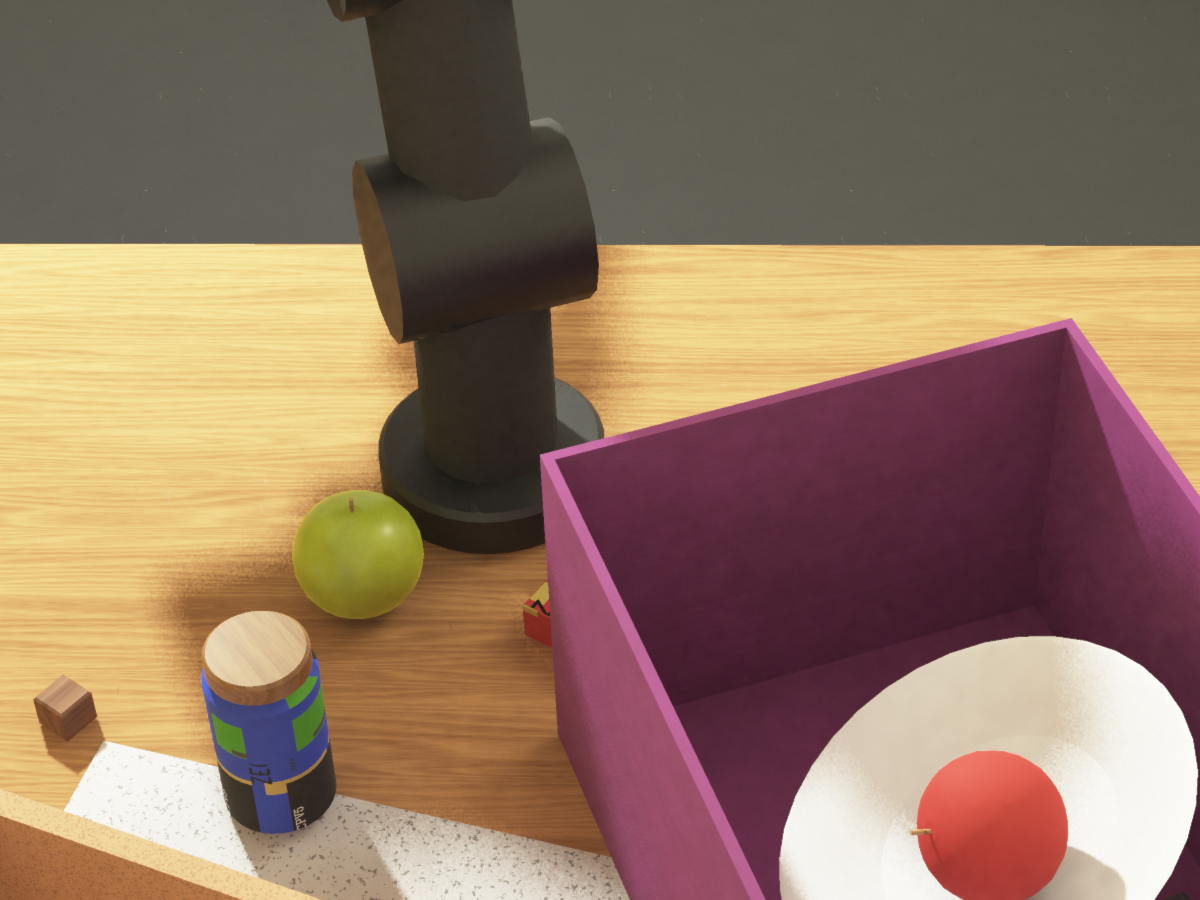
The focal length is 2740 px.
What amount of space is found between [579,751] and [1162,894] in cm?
32.2

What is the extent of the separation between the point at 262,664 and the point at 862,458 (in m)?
0.339

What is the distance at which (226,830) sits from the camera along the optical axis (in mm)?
1516

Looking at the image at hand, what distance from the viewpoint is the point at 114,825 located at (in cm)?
152.1

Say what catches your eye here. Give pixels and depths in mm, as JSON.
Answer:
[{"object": "jar", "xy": [268, 722], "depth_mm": 1442}]

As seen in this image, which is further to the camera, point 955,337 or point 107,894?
point 955,337

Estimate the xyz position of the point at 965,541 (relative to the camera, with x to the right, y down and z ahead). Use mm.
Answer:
(207, 52, 1555)

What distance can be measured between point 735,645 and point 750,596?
3.8 cm

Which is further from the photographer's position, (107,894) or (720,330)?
(720,330)

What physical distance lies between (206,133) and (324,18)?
0.266m

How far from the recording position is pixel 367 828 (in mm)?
1514

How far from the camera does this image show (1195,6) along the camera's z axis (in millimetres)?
3438

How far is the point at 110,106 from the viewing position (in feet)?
11.015

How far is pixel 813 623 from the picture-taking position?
1.559 meters

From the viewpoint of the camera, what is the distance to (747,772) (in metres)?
1.530

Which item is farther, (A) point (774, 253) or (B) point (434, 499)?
(A) point (774, 253)

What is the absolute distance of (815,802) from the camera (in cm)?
137.0

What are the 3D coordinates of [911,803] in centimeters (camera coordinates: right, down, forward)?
(15.5, 17.6, 136.1)
